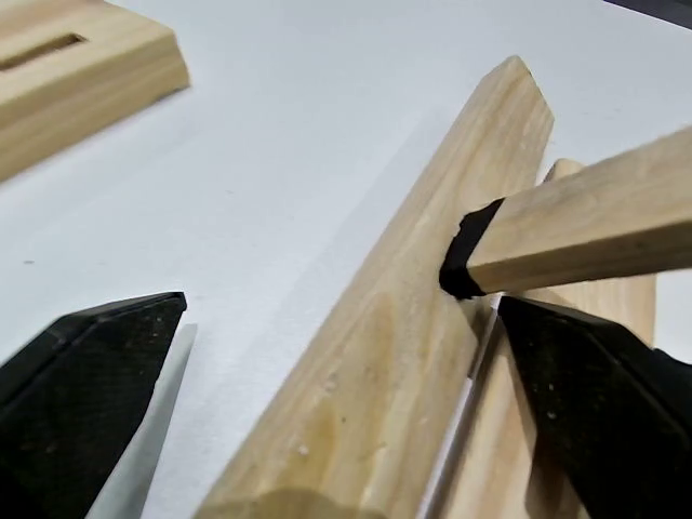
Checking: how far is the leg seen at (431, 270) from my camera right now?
It's roughly 8.9 cm from the lens.
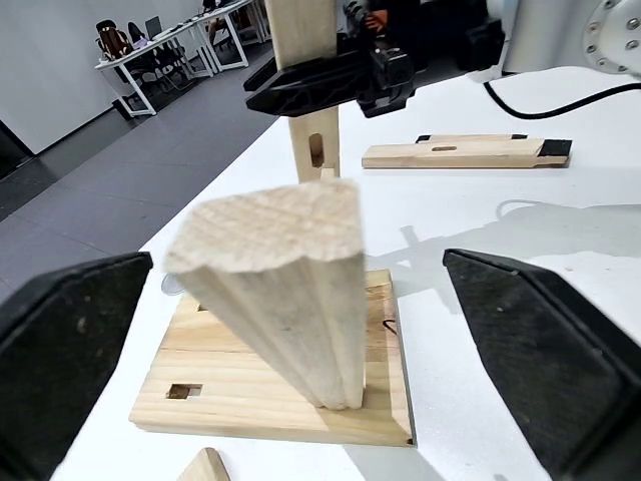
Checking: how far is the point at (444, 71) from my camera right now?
It's roughly 18.7 cm from the lens.
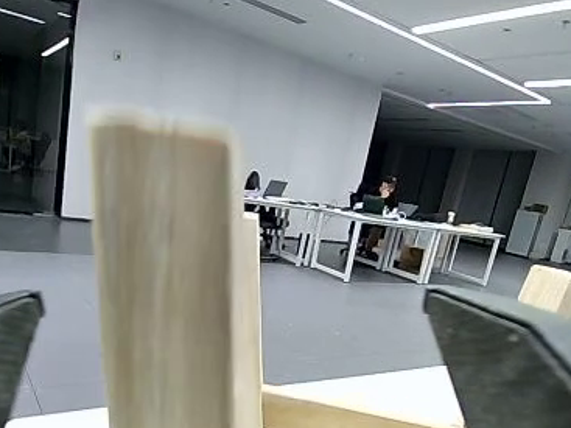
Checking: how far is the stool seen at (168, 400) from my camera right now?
It's roughly 10.0 cm from the lens.
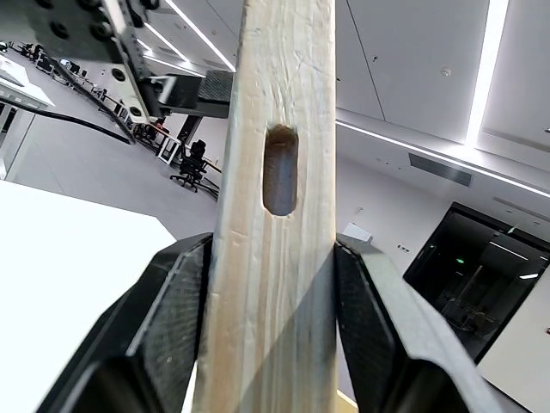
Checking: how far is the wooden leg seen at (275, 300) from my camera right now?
It's roughly 7.9 cm from the lens.
